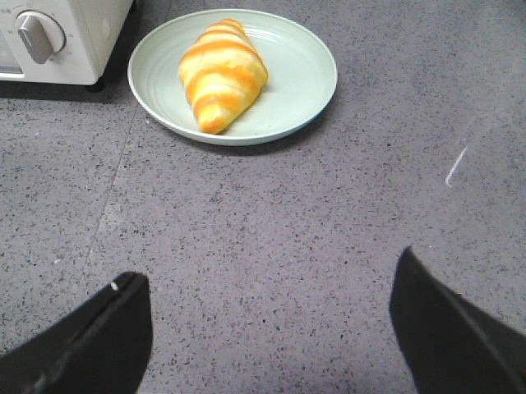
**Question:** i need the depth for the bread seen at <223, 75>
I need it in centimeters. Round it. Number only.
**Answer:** 36

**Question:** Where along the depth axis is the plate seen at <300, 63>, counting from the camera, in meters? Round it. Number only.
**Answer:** 0.42

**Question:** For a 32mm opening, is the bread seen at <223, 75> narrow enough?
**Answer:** No

